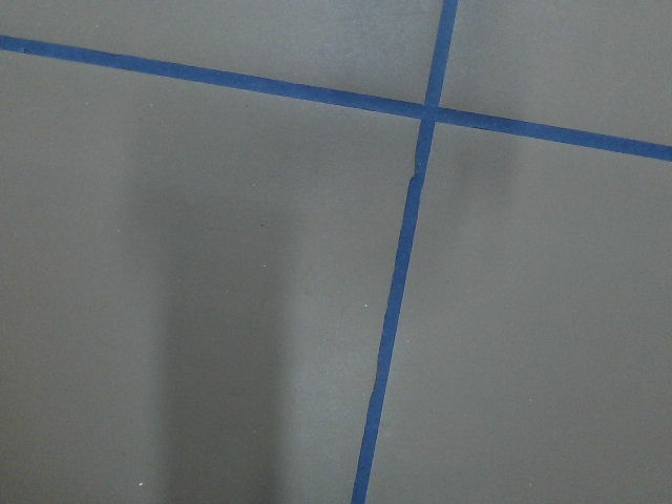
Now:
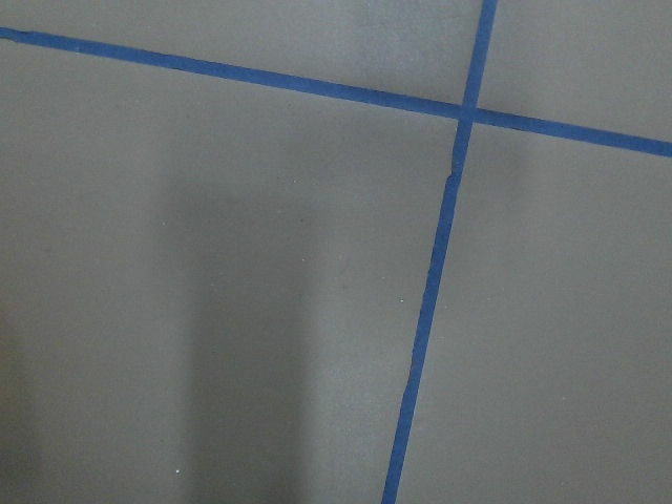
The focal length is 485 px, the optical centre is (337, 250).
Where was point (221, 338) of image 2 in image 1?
[182, 347]
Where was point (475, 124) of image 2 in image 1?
[437, 123]
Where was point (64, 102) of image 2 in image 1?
[11, 105]
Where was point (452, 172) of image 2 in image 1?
[415, 174]
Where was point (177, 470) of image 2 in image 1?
[142, 482]
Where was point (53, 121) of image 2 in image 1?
out of view
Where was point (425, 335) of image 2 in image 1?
[391, 340]
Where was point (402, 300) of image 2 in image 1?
[367, 305]
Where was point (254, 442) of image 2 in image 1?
[219, 452]
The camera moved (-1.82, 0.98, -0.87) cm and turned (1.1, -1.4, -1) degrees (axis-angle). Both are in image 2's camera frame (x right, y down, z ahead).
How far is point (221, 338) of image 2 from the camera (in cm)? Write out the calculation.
Same point in image 1: (182, 347)
Lens distortion: small
With the camera's turn undone = (182, 347) rotated by (-1.1, 1.4, 1) degrees = (193, 353)
Disparity in x = 193 - 221 = -28 px
Pixels from centre = 193 - 337 = -144 px
Depth = (focal length · move right - pixels from centre · move ahead) / disparity = (485 · (-1.82) - (-144) · (-0.87)) / (-28) = (-882.7 - 125.28) / (-28) = -1007.98 / (-28) = 36.0 cm
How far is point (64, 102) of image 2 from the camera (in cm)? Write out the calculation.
Same point in image 1: (11, 105)
Lens distortion: small
With the camera's turn undone = (11, 105) rotated by (-1.1, 1.4, 1) degrees = (32, 112)
Disparity in x = 32 - 64 = -32 px
Pixels from centre = 32 - 337 = -305 px
Depth = (focal length · move right - pixels from centre · move ahead) / disparity = (485 · (-1.82) - (-305) · (-0.87)) / (-32) = (-882.7 - 265.35) / (-32) = -1148.05 / (-32) = 35.9 cm
